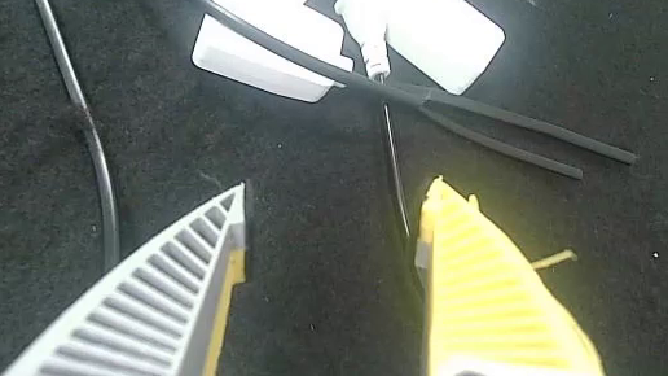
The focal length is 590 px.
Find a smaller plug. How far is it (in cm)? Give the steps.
Pixel: (361, 4)
Edge pixels: (339, 15), (387, 15)
Span in the image = 387 - 339 = 48 px
True span ≈ 1.8 cm
Depth = focal length · true span / span in the image = 590 · 1.8 / 48 = 22.1 cm
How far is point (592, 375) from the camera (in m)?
0.08
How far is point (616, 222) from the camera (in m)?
0.24
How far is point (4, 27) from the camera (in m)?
0.19
